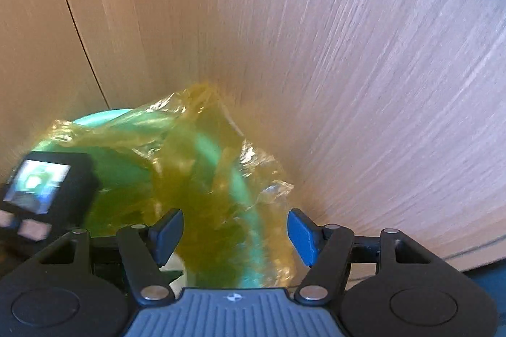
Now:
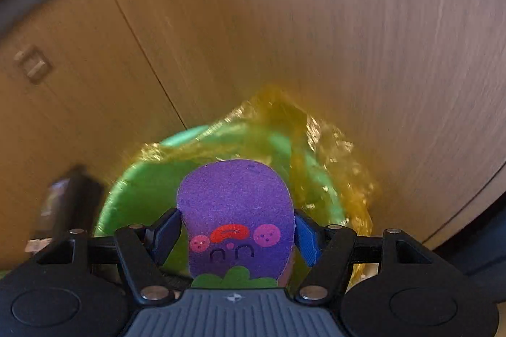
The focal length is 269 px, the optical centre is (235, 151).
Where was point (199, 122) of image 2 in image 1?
[125, 105]
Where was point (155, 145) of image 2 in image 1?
[66, 124]
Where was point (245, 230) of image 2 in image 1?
hidden
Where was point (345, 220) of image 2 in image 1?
[266, 262]
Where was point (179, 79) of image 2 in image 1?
[108, 50]
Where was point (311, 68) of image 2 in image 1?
[261, 75]
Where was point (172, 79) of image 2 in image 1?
[99, 48]
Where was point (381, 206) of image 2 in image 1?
hidden
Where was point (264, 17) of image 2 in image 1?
out of view
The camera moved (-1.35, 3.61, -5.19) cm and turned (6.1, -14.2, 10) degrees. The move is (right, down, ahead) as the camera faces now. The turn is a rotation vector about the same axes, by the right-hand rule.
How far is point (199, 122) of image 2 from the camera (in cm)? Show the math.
Match in image 1: (125, 105)
Lens distortion: too large to triangulate
Depth ≈ 43.2 cm
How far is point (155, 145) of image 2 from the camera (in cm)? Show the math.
Match in image 1: (66, 124)
Lens distortion: too large to triangulate
Depth ≈ 37.3 cm
